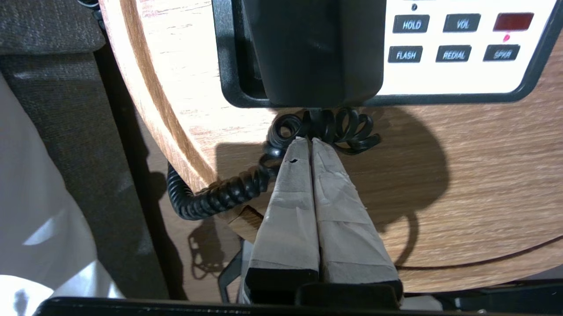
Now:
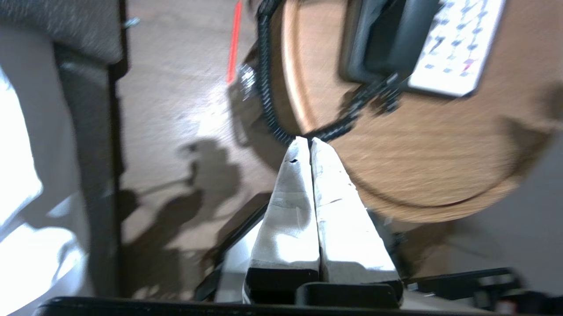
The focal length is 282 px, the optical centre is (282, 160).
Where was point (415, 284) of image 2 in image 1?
[458, 301]
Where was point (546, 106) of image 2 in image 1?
out of view
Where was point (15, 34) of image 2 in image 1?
out of view
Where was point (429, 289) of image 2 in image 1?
[475, 306]
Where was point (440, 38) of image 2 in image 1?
out of view
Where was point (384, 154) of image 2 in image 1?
hidden
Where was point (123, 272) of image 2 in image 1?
[167, 246]
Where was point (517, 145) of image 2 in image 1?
out of view
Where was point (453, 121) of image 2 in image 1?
[490, 129]
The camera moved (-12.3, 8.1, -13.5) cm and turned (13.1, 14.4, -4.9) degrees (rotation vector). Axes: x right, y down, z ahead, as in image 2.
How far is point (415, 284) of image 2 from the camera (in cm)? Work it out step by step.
Match in image 1: (458, 301)
Lens distortion: small
Corrected for the turn = (458, 301) rotated by (-13.1, -14.4, 4.9) degrees = (374, 383)
Parallax in y = 383 - 284 = 99 px
Pixels from centre = 383 - 160 = 223 px
Depth = (focal length * move down - pixels from centre * move ahead) / parallax = (282 * 8.1 - 223 * (-13.5)) / 99 = (2284.2 - (-3010.5)) / 99 = 5294.7 / 99 = 53.5 cm
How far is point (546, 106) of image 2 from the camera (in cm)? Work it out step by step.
Match in image 1: out of view, so can't triangulate
Depth by eye ~ 37.1 cm
